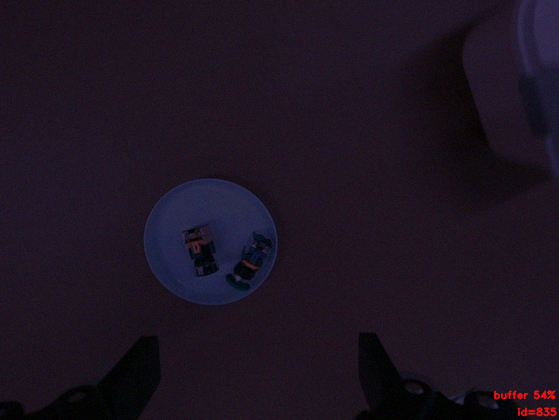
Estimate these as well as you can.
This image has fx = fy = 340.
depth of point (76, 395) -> 10.3cm.
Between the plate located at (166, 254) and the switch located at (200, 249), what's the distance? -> 6.9cm.
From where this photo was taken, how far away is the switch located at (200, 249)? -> 45.3cm.
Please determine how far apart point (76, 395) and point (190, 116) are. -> 39.5cm.
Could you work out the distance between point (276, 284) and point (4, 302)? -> 39.7cm.
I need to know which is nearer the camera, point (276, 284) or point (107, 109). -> Point (107, 109).
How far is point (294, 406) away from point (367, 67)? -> 53.9cm.
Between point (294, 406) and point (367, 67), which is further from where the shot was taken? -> Point (294, 406).
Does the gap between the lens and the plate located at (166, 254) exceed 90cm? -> No.
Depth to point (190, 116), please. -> 44.7cm.
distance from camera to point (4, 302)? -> 49.0cm.
